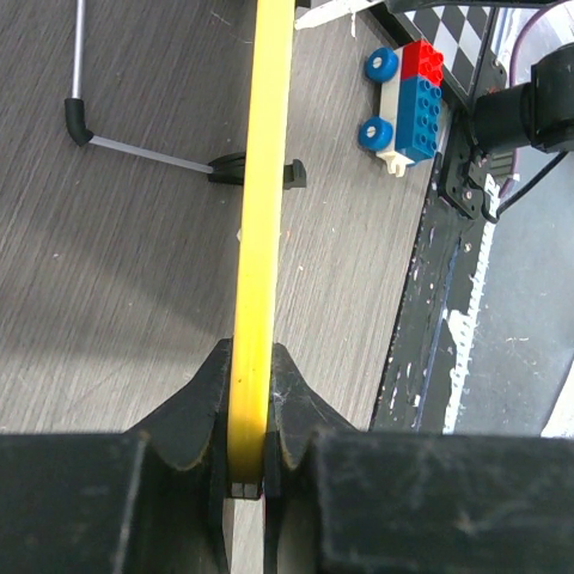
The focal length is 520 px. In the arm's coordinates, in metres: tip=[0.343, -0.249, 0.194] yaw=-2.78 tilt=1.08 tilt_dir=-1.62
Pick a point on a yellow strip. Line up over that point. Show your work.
Yellow strip: pixel (274, 23)
Going straight down, the gripper lands at: (62, 338)
Offset right in the picture ≈ -0.033 m (measured parallel to the ground, though from here the point appears right of the landing spot)
Offset up in the picture ≈ 0.060 m
Picture right, in the arm's axes = (cos(yaw), sin(yaw)) = (cos(-2.78), sin(-2.78)) = (-0.935, -0.354)
Picture up, in the arm's axes = (-sin(yaw), cos(yaw)) = (0.354, -0.935)
Move = offset right × picture right + offset up × picture up = -0.033 × (-0.935, -0.354) + 0.060 × (0.354, -0.935) = (0.052, -0.044) m
New position = tip + move = (0.343, -0.249) + (0.052, -0.044) = (0.395, -0.293) m
Distance to move = √(0.052² + (-0.044)²) = 0.068 m
Lined up before moving (within 0.02 m)? 0.068 ≥ 0.02, so no
